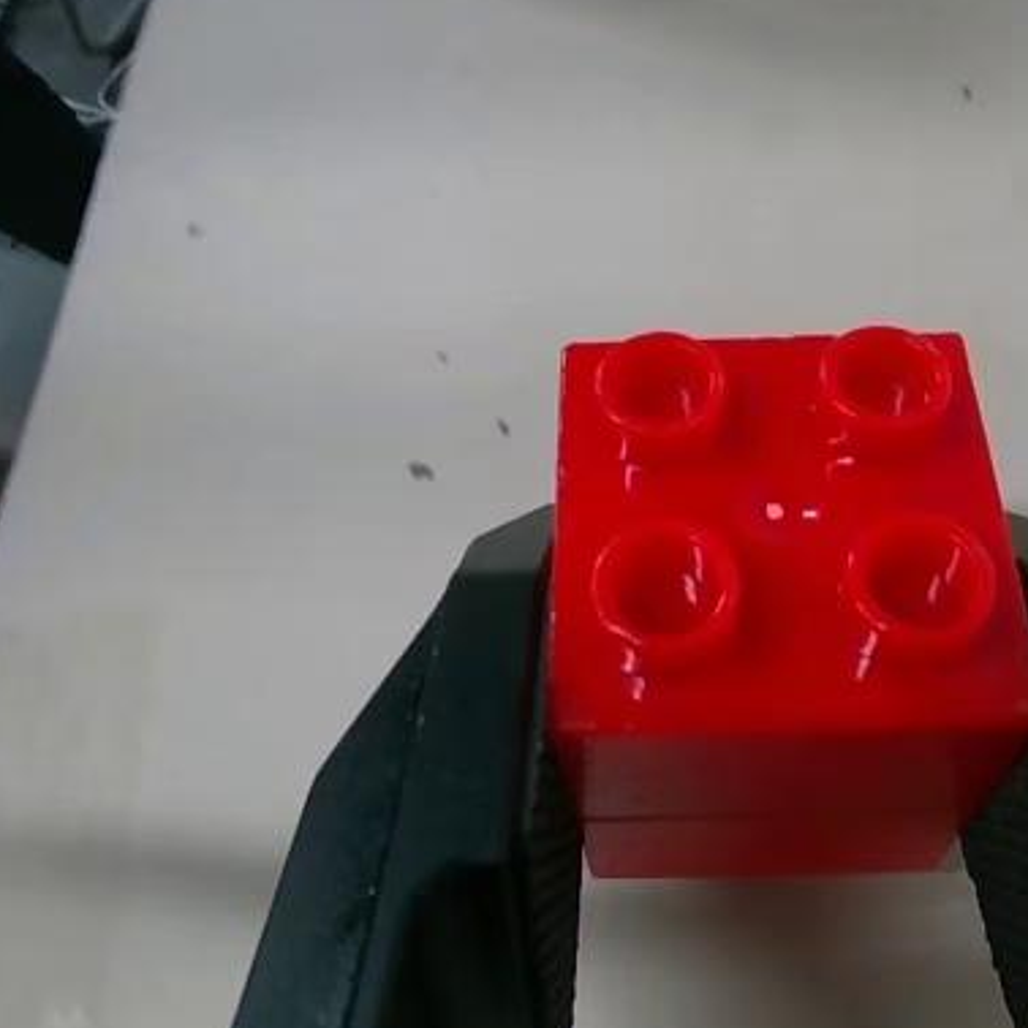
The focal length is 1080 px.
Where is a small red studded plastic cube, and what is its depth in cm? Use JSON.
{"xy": [792, 662], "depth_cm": 6.6}
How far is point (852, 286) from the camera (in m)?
0.127
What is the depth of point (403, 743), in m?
0.066
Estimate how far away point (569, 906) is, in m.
0.074
